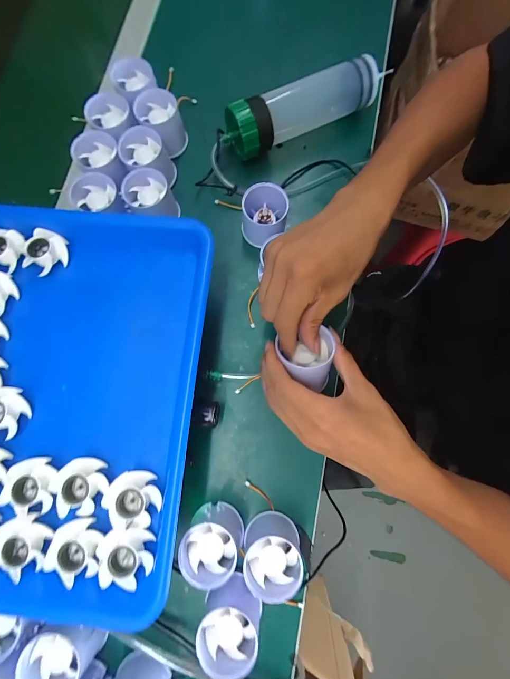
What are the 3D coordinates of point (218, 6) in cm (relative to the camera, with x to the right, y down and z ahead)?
(-6.5, -59.4, 52.8)

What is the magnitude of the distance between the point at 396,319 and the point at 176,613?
0.466 metres

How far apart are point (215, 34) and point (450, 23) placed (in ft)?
1.487

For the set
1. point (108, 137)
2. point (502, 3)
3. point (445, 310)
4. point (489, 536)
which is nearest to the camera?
point (489, 536)

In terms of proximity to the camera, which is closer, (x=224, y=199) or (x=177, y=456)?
(x=177, y=456)

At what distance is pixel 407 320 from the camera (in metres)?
0.465

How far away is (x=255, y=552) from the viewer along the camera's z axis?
0.275m

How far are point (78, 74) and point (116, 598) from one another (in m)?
1.579

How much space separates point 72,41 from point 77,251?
4.222ft

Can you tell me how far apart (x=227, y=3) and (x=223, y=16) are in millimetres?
33

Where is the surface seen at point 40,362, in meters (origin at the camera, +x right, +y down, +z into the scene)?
(-0.208, 0.022, 0.291)

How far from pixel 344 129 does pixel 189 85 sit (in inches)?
22.50

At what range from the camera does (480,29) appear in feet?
1.891

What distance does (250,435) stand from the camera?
332 mm

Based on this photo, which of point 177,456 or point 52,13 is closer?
point 177,456

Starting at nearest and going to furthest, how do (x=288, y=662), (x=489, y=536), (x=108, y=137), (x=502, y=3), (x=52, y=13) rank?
(x=489, y=536) → (x=288, y=662) → (x=108, y=137) → (x=502, y=3) → (x=52, y=13)

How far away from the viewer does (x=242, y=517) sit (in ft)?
1.039

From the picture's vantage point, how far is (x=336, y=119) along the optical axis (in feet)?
1.298

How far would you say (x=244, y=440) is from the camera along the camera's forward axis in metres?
0.330

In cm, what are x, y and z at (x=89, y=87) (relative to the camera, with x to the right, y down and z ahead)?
(-65.2, -99.5, 117.2)

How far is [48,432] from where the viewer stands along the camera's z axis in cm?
27.2

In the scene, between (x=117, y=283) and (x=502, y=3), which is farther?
(x=502, y=3)

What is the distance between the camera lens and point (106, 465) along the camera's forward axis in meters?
0.262
